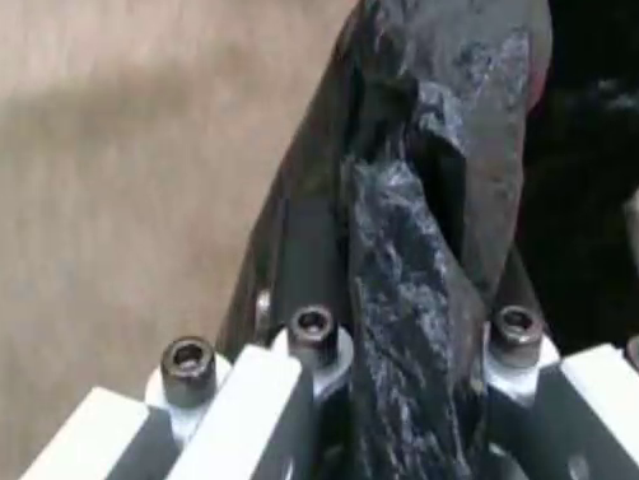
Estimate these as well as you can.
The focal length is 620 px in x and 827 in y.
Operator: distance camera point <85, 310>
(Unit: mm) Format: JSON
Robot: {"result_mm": 552}
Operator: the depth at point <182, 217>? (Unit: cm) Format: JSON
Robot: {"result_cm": 62.6}
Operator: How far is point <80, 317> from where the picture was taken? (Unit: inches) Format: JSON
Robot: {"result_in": 21.5}
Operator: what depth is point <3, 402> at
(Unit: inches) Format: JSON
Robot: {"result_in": 19.1}
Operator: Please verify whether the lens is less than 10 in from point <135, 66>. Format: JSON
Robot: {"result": false}
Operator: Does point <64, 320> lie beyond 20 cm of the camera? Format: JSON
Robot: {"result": true}
